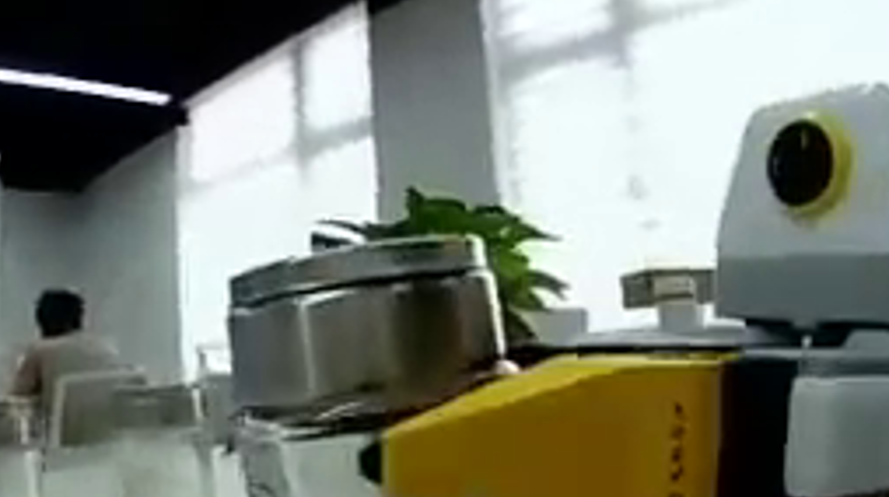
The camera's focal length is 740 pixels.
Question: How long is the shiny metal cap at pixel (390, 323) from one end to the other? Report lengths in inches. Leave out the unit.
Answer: 1.6

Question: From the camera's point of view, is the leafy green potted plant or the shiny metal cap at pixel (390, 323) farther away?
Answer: leafy green potted plant

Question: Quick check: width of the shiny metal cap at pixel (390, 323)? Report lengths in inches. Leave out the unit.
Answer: 0.9

